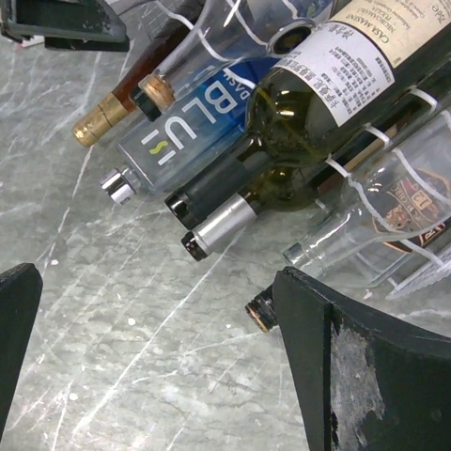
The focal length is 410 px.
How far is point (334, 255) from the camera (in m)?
0.256
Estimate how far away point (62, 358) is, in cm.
42.1
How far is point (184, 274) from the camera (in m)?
0.415
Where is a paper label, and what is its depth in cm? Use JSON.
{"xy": [337, 61], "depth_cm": 24.8}
